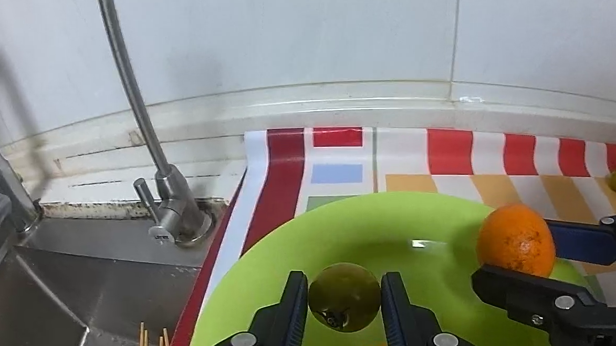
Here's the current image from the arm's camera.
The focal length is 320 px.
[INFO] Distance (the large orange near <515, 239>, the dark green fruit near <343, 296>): 0.073 meters.
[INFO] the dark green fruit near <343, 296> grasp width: 0.027 meters.
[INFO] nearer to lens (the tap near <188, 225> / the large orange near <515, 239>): The large orange.
